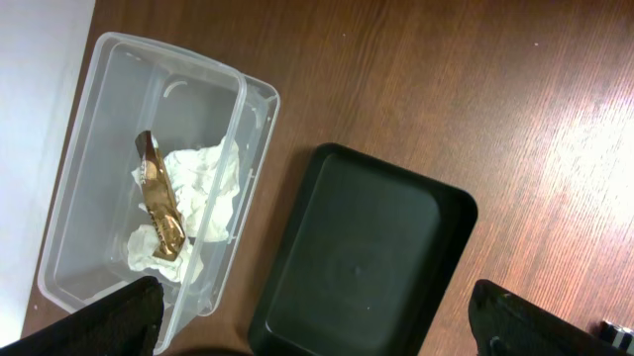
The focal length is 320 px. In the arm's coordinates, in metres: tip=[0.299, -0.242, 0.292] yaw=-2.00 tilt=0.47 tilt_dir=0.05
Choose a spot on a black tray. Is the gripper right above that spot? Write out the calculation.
Black tray: at (381, 222)
Where the gripper would land: (373, 203)
Error right in the picture: about 0.011 m
Error up in the picture: about -0.021 m
Picture right, in the arm's axes = (cos(yaw), sin(yaw)) = (cos(-2.00), sin(-2.00)) = (-0.416, -0.909)
Picture up, in the arm's axes = (-sin(yaw), cos(yaw)) = (0.909, -0.416)
Move = error right * picture right + error up * picture up = 0.011 * (-0.416, -0.909) + (-0.021) * (0.909, -0.416) = (-0.024, -0.001) m
Target = tip + move = (0.299, -0.242) + (-0.024, -0.001) = (0.275, -0.243) m
Distance to move = sqrt((-0.024)^2 + (-0.001)^2) = 0.024 m
Lined up (within 0.02 m)? 0.024 >= 0.02, so no
